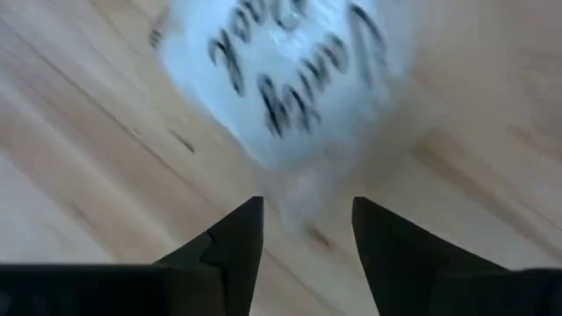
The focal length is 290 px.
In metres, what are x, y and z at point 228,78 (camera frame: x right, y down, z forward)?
(-0.016, -0.025, 0.087)

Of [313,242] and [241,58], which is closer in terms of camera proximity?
[241,58]

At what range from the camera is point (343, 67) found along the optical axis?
79 millimetres

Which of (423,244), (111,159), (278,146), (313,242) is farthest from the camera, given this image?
(111,159)

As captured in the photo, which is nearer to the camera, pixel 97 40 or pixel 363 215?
pixel 363 215

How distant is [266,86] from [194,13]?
0.109ft

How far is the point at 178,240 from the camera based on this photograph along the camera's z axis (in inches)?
6.02

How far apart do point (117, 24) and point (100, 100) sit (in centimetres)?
4.0

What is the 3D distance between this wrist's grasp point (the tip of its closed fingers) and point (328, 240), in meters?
0.026

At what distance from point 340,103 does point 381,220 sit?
36 mm

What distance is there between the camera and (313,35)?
0.078 m

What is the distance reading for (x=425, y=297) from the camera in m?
0.061

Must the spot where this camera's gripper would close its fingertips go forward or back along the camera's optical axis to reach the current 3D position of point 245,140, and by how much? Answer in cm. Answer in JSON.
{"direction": "back", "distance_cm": 1.9}

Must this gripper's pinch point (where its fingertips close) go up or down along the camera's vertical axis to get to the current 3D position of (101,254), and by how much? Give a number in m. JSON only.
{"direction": "down", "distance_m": 0.040}

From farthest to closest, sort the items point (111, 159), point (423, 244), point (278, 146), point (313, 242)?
point (111, 159), point (313, 242), point (278, 146), point (423, 244)

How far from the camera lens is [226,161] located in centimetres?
13.3

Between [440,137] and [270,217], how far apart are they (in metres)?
0.077

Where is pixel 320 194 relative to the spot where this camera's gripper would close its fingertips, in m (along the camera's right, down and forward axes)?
(0.007, -0.003, 0.013)

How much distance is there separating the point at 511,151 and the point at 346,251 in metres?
0.072

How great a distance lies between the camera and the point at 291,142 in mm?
87

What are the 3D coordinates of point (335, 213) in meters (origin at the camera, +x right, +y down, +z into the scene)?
(0.024, 0.023, 0.122)

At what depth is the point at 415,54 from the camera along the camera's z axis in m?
0.100

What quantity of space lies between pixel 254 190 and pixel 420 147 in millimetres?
72

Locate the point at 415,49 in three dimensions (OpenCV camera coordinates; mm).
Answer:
(47, -39, 100)

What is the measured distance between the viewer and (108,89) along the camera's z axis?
0.146 m

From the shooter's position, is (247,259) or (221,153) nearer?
(247,259)

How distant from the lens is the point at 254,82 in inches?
3.35
